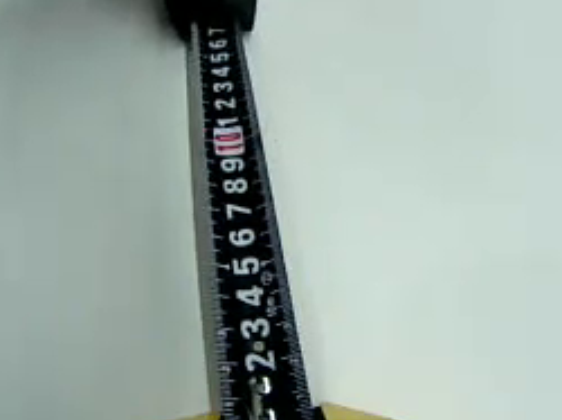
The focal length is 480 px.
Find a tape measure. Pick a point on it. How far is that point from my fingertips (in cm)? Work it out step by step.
Where the fingertips would meet: pixel (270, 408), depth ≈ 12.5 cm
Tape measure: pixel (250, 322), depth ≈ 12.7 cm
Ahead = object depth - fingertip depth = 12.7 - 12.5 = 0.2 cm
Right of the fingertips ≈ -0.6 cm
Down from the fingertips ≈ -2.6 cm
Distance = sqrt(ahead^2 + right^2 + down^2) = sqrt(0.2^2 + (-0.6)^2 + (-2.6)^2) = 2.7 cm
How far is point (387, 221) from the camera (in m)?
0.164
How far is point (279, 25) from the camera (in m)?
0.231
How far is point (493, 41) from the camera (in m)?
0.221
